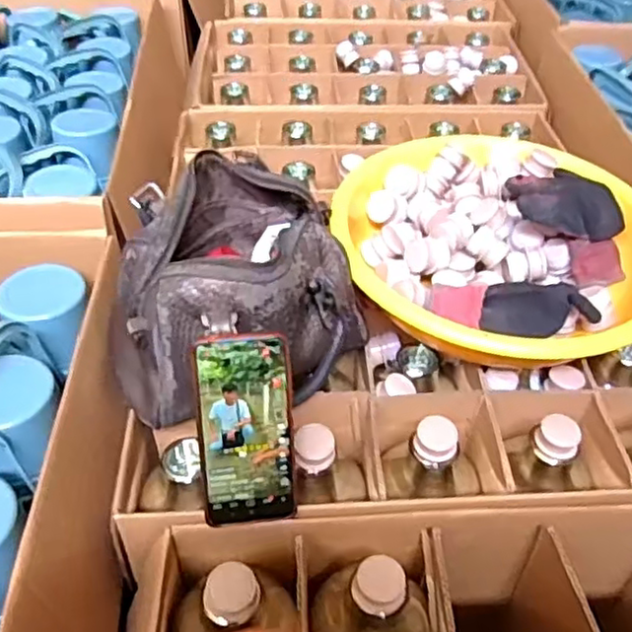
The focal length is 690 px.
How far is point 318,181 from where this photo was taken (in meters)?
1.028

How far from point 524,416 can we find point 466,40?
88.8cm

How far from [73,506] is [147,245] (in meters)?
0.232

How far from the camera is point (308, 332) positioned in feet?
2.160

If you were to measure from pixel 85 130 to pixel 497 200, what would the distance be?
0.586m

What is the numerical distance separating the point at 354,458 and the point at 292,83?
70.6 centimetres

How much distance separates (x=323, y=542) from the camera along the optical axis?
629 mm

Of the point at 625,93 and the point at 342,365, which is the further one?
the point at 625,93

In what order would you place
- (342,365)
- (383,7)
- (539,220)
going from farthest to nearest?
(383,7) → (342,365) → (539,220)

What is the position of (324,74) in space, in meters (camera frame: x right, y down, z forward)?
(0.016, -0.411, 1.172)

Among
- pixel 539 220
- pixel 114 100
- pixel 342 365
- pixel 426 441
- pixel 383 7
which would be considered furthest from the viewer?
pixel 383 7

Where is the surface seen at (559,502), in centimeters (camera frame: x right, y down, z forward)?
(22.4, 17.2, 62.2)

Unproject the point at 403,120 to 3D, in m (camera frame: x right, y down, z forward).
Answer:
(0.138, -0.305, 1.074)

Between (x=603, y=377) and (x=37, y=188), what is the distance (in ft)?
2.330

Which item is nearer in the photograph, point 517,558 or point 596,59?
point 517,558

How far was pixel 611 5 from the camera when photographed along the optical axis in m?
1.352

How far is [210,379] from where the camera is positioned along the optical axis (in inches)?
21.77

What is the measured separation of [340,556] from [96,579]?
0.219 m

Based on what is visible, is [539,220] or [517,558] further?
[539,220]

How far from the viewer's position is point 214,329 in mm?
569

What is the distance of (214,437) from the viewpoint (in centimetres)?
56.5

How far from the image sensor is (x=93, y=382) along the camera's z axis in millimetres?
647

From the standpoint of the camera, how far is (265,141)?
1071mm
